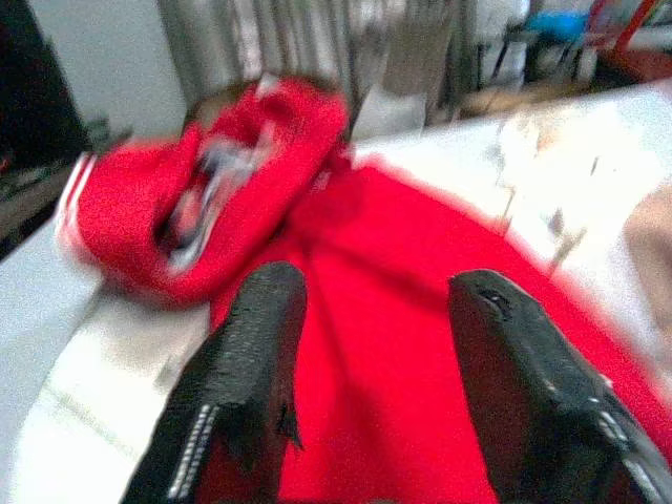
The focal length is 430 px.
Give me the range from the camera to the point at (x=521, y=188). 284mm
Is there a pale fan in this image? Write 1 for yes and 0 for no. 0
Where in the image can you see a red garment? (x=420, y=273)
